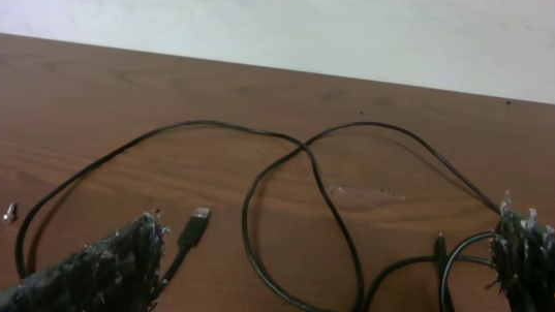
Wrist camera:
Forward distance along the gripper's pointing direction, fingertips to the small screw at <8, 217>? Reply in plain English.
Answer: Close to 5.8 inches.
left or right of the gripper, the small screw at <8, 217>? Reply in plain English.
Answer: I'm going with left.
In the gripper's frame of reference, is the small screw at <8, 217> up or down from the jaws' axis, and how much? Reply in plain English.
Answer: Move the gripper 4.5 inches down.
